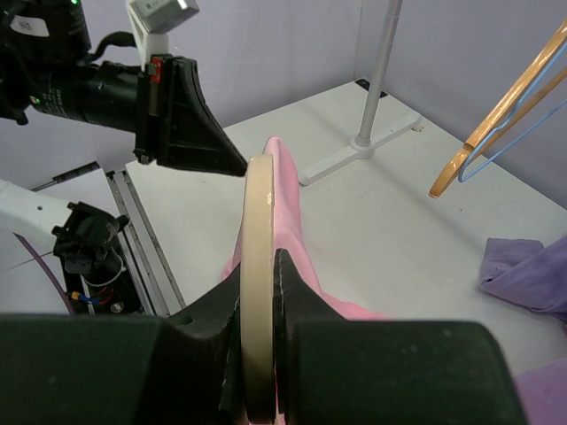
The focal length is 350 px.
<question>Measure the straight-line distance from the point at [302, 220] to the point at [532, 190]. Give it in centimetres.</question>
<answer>47.2</answer>
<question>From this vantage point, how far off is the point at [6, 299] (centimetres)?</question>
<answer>58.2</answer>
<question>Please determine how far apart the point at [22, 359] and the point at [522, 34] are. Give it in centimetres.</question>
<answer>81.8</answer>
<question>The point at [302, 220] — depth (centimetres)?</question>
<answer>67.0</answer>
